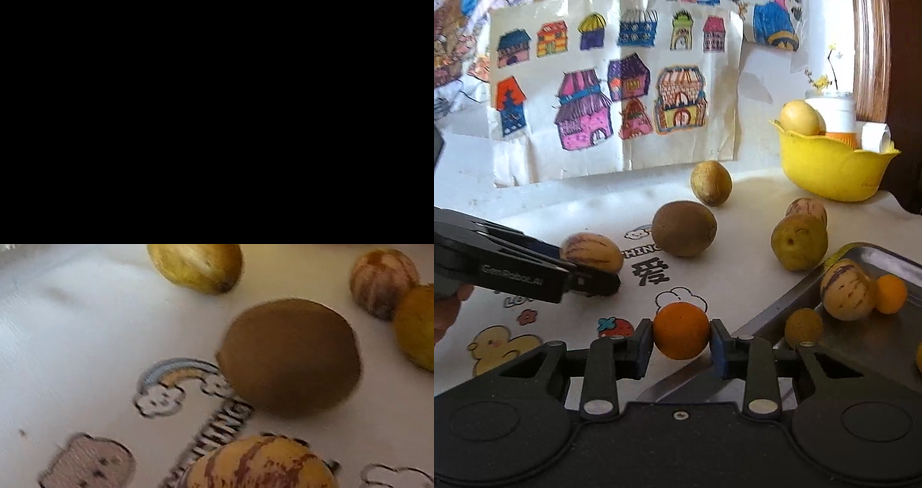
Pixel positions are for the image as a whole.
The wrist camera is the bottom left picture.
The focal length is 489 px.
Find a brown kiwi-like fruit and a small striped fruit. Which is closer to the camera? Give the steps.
Brown kiwi-like fruit: at (290, 356), depth ≈ 20.3 cm
Small striped fruit: at (383, 283), depth ≈ 30.4 cm
Compare the depths: 20.3 < 30.4
Answer: brown kiwi-like fruit
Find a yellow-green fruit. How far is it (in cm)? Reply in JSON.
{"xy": [195, 247], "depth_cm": 27.5}
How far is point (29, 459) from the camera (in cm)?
17.6
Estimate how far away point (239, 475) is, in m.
0.128
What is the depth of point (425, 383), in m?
0.271
